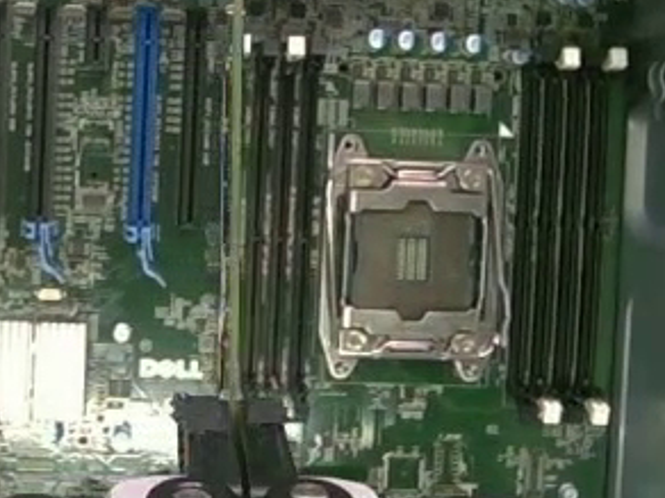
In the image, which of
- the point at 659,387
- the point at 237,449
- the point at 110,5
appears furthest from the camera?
the point at 659,387

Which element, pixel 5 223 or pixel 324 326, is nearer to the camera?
pixel 5 223

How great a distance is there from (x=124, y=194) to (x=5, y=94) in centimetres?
6.4

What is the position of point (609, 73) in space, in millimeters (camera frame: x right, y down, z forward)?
(116, -75, 395)

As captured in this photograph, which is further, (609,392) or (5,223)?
(609,392)

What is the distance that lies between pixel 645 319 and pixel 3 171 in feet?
0.891

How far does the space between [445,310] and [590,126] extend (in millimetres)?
101

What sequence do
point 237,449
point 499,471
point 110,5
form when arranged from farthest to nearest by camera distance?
1. point 499,471
2. point 110,5
3. point 237,449

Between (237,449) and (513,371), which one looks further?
(513,371)

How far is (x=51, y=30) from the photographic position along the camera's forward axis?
348mm

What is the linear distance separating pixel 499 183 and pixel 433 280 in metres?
0.050

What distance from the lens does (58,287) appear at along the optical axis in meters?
0.366

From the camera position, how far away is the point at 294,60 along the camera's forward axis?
36.7 cm

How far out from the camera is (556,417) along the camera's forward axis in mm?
396

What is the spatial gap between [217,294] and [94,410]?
0.071m

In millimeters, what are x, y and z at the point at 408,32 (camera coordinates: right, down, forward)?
(31, -90, 374)

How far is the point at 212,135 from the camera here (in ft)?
1.216

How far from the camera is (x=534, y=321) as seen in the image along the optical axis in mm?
406

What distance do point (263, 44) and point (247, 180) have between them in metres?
0.058

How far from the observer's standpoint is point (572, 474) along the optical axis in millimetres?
421

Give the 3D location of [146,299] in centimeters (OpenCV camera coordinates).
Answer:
(-7.8, 2.1, 37.4)

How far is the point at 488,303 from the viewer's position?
0.401 m

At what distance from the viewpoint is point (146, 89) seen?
35.7cm
